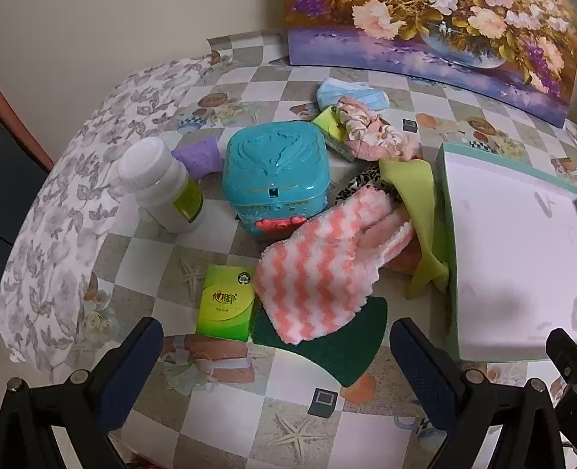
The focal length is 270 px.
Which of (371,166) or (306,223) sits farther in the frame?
(371,166)

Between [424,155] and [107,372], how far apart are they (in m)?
0.352

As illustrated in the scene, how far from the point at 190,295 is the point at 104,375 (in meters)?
0.192

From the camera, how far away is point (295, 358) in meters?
0.210

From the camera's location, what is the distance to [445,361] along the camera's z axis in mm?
71

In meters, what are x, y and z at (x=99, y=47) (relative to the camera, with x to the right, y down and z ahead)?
(-0.529, -0.547, 0.476)

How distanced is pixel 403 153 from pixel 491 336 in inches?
7.94

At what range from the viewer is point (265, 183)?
188 millimetres

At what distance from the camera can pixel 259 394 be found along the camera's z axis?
7.79 inches

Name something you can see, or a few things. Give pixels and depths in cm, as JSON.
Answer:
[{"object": "green tissue pack", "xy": [227, 301], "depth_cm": 21.4}, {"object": "pink floral cloth", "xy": [372, 131], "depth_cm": 25.7}, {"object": "white bottle", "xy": [163, 186], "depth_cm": 21.7}, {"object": "pink-and-white striped fluffy cloth", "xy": [320, 266], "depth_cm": 16.9}, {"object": "lime-green cloth", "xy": [416, 201], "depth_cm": 20.6}, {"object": "small purple sponge", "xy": [198, 155], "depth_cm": 29.6}]

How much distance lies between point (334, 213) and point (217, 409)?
0.646 ft

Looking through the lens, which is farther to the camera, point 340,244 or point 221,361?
point 221,361

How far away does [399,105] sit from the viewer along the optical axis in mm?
337

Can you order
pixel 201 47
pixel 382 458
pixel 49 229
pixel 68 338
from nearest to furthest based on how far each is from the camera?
pixel 382 458 < pixel 68 338 < pixel 49 229 < pixel 201 47

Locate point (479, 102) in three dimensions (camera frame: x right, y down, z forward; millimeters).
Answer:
(335, -232, 334)

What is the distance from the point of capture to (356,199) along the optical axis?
204 millimetres

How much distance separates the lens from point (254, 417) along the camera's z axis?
188 mm

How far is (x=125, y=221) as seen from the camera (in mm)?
301
